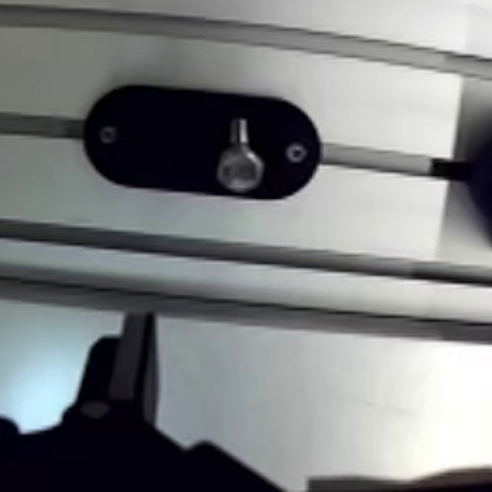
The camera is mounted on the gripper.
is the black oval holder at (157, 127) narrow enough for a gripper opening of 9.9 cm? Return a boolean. True
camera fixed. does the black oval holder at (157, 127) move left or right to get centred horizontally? Right
